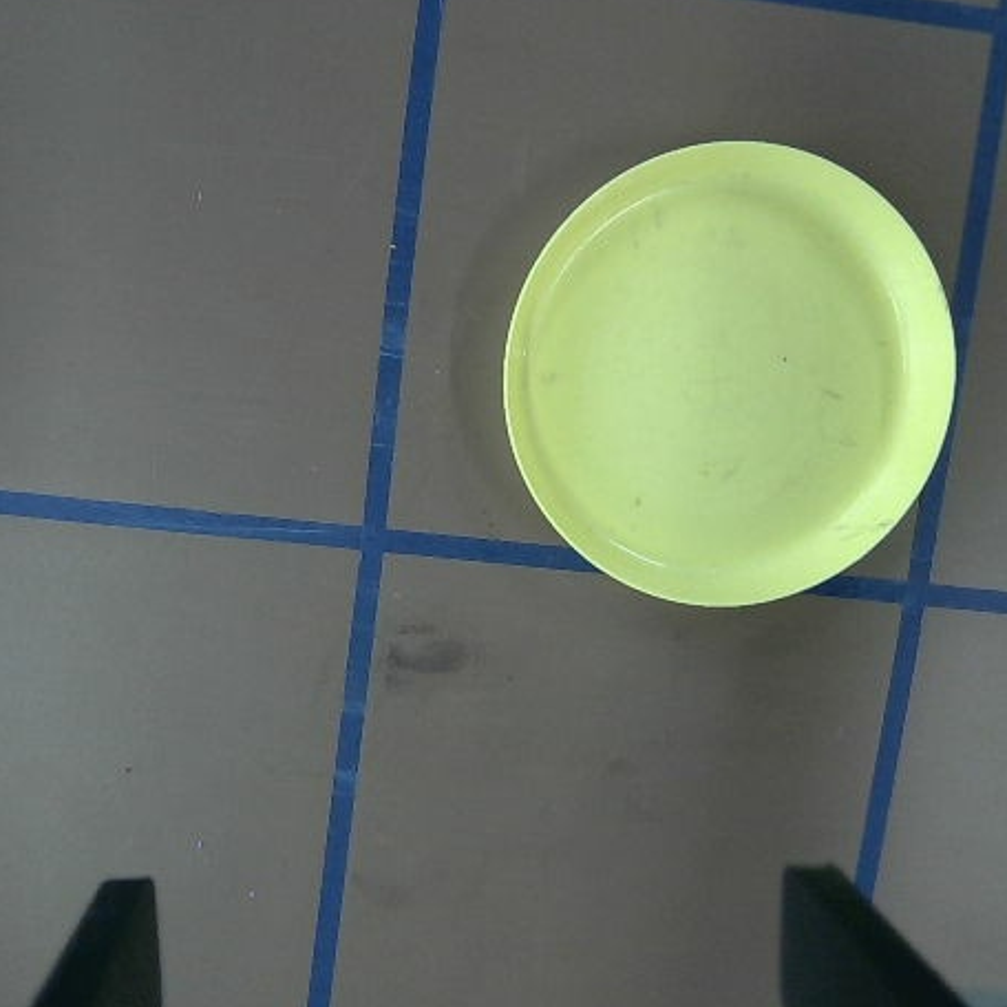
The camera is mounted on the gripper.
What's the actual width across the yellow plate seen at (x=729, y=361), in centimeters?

18.3

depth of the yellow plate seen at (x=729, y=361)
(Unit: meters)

0.421

